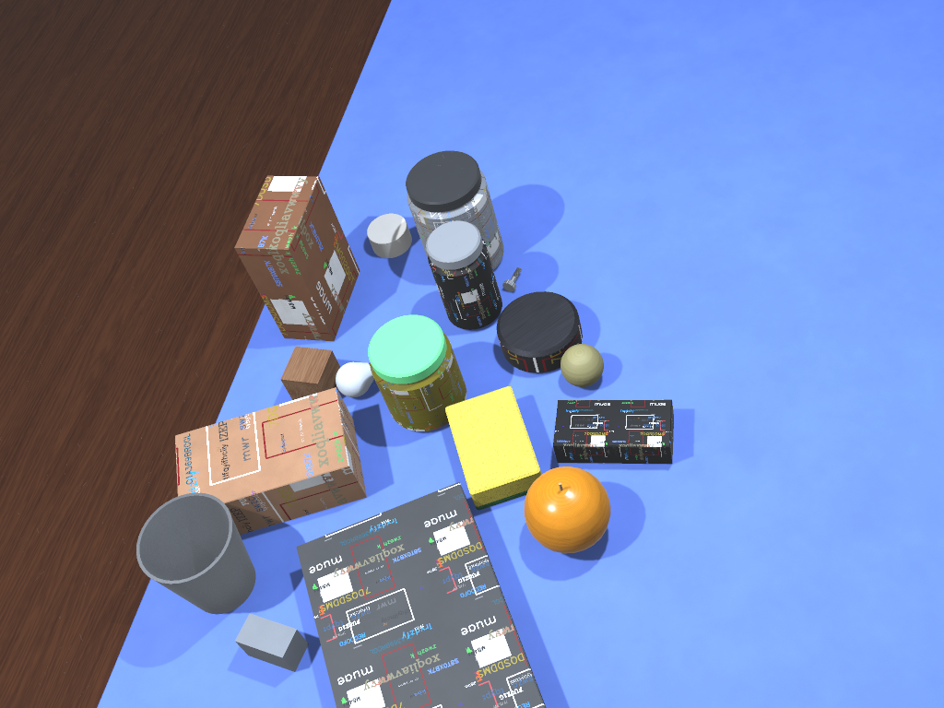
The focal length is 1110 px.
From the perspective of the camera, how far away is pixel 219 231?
8.102 feet

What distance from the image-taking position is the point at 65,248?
100.15 inches

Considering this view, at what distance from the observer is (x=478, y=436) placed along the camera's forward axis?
41.73 inches

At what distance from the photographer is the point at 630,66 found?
4.551ft

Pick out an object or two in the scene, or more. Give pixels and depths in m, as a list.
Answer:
- bulb (354, 379): 1.135 m
- ball (582, 365): 1.078 m

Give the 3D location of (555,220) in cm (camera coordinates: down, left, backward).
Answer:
(-15.0, -9.4, -125.5)

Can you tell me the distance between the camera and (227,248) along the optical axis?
243.2 centimetres

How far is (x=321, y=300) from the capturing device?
1.18 metres

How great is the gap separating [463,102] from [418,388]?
1.653ft

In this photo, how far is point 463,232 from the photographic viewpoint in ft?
3.65

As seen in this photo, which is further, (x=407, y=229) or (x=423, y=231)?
(x=407, y=229)

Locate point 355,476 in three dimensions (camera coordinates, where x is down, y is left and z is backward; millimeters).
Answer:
(116, 111, -1054)

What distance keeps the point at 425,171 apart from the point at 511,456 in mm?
321

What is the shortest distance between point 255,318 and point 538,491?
1422 mm

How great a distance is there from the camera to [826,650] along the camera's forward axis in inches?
35.59

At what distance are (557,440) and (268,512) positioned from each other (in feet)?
0.94

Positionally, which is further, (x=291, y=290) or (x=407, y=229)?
(x=407, y=229)

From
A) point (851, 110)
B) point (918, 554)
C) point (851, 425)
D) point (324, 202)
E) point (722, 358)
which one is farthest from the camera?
point (851, 110)
